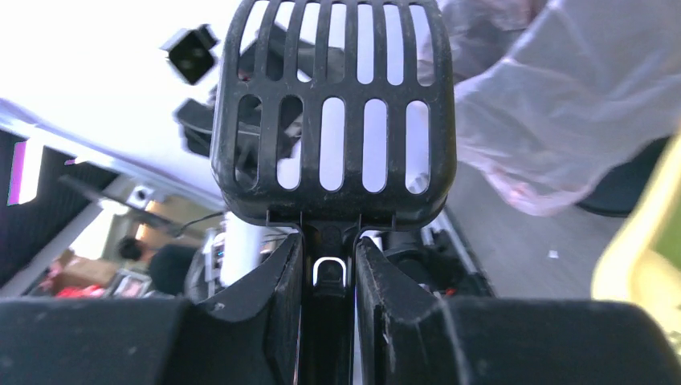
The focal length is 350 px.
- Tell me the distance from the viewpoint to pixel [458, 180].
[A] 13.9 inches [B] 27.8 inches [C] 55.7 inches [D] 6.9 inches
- B
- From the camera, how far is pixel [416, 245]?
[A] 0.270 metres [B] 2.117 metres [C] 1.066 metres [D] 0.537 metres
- D
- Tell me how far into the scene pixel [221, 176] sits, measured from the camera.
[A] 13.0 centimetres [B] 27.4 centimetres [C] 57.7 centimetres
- A
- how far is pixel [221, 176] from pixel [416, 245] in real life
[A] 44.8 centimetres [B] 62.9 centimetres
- A
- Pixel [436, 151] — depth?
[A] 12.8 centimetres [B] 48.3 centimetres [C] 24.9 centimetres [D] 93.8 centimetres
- A
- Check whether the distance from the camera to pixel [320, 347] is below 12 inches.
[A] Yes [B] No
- A
